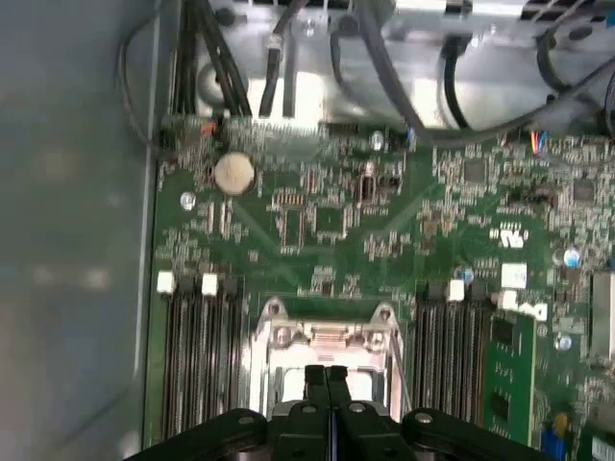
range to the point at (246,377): 19 cm
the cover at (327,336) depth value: 19 cm
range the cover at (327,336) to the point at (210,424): 9 cm
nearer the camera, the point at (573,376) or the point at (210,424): The point at (210,424)
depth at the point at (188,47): 21 cm
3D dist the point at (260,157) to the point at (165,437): 15 cm
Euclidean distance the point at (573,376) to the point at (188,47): 27 cm
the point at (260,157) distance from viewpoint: 19 cm
